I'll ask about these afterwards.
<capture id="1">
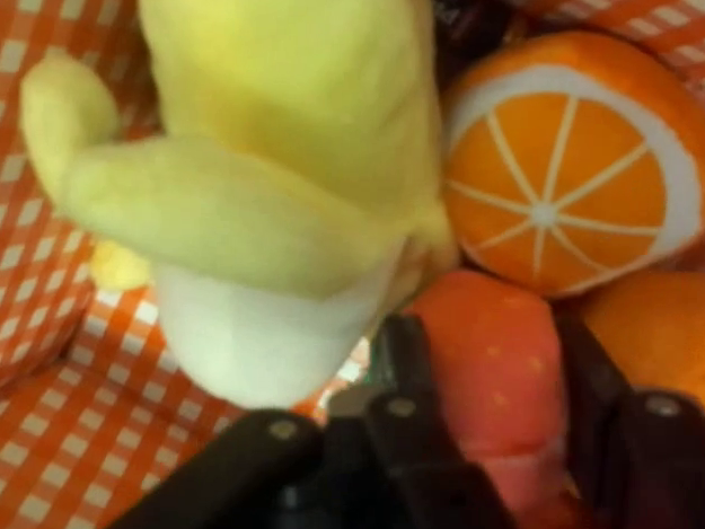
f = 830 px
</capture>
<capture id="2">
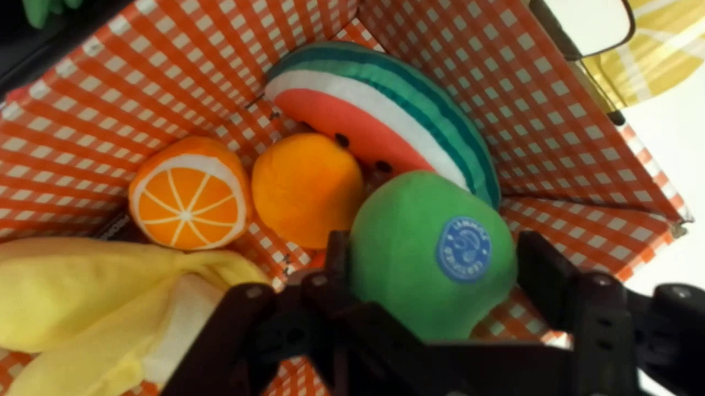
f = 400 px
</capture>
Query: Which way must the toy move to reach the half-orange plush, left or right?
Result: left
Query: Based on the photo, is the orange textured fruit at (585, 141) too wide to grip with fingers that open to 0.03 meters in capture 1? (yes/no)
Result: yes
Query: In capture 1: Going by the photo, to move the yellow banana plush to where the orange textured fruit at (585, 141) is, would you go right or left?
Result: right
